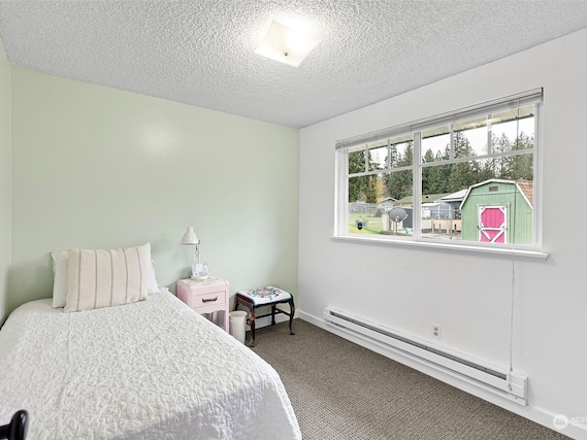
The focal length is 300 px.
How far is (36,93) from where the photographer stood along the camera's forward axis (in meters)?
2.37

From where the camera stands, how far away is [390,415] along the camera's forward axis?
2.00 metres

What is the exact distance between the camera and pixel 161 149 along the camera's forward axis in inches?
115

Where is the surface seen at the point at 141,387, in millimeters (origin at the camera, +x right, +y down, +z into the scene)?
(-625, 694, 1257)

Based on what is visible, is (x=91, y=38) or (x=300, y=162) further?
(x=300, y=162)

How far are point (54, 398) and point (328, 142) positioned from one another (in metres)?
3.07

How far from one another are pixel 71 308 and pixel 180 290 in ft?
3.05

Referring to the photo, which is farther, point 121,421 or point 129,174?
point 129,174

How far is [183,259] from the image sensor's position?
3054mm

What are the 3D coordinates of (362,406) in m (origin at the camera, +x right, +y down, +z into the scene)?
(0.48, 1.30, 2.09)

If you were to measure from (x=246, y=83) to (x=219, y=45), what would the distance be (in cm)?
57

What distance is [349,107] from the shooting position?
308 cm

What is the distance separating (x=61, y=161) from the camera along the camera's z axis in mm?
2479

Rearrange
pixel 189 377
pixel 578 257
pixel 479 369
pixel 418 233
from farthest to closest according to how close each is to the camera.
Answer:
1. pixel 418 233
2. pixel 479 369
3. pixel 578 257
4. pixel 189 377

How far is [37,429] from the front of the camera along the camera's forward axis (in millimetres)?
1022

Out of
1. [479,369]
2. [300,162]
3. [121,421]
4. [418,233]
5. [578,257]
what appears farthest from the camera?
[300,162]

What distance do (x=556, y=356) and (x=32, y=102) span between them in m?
4.08

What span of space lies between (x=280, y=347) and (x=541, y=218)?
7.94 ft

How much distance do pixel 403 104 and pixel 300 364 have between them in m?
2.51

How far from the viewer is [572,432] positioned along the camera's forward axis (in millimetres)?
1771

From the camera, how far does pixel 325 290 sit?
3.50 meters

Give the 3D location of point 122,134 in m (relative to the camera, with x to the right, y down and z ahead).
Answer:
(-1.53, -0.77, 2.73)

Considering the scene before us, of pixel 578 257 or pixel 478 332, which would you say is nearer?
pixel 578 257
